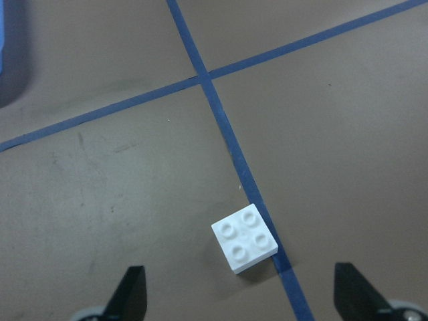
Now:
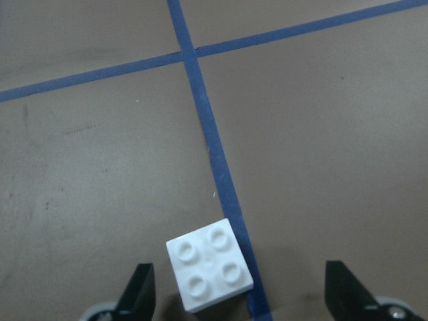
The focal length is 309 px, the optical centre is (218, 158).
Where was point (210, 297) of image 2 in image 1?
[248, 259]
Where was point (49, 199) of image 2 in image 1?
[113, 204]
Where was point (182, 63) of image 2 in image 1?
[199, 85]
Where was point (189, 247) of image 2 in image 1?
[229, 226]
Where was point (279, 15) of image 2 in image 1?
[273, 36]
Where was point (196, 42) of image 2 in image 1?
[209, 66]
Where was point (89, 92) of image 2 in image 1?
[129, 117]
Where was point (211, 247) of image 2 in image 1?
[245, 225]
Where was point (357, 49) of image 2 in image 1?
[340, 59]
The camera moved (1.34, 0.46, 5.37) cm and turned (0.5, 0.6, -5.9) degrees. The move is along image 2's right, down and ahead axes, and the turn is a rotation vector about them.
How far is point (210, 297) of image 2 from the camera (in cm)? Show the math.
In image 1: (248, 259)
Lens distortion: small
Corrected for the turn = (248, 259) rotated by (-0.5, -0.6, 5.9) degrees = (234, 264)
Disparity in y = 264 − 297 = -33 px
Pixels from centre = 264 − 158 = 106 px
Depth = (focal length × move down − pixels from centre × move ahead) ÷ disparity = (309 × 0.46 − 106 × 5.37) ÷ (-33) = (142.14 − 569.22) ÷ (-33) = -427.08 ÷ (-33) = 12.9 cm
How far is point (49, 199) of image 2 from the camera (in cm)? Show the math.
In image 1: (113, 204)
Lens distortion: small
Corrected for the turn = (113, 204) rotated by (-0.5, -0.6, 5.9) degrees = (105, 196)
Disparity in x = 105 − 49 = 56 px
Pixels from centre = 105 − 218 = -113 px
Depth = (focal length × move right − pixels from centre × move ahead) ÷ disparity = (309 × 1.34 − (-113) × 5.37) ÷ 56 = (414.06 − (-606.81)) ÷ 56 = 1020.87 ÷ 56 = 18.2 cm
